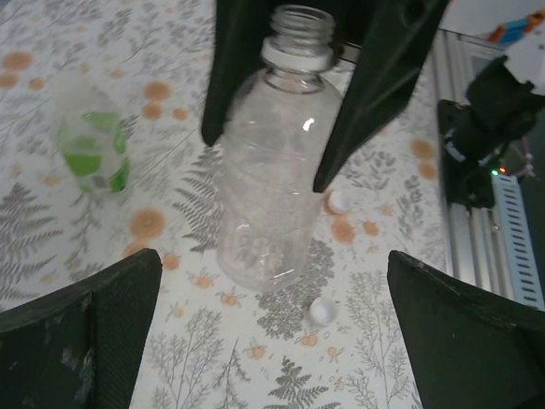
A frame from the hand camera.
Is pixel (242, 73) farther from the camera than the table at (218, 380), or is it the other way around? The table at (218, 380).
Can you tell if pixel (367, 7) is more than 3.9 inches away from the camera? Yep.
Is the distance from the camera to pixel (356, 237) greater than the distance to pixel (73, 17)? Nope.
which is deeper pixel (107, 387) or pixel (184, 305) Pixel (184, 305).
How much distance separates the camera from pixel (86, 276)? 15.2 inches.
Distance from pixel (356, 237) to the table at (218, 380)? 9.2 inches.
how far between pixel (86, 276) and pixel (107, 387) 12.8 inches.
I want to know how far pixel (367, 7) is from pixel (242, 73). 2.9 inches.
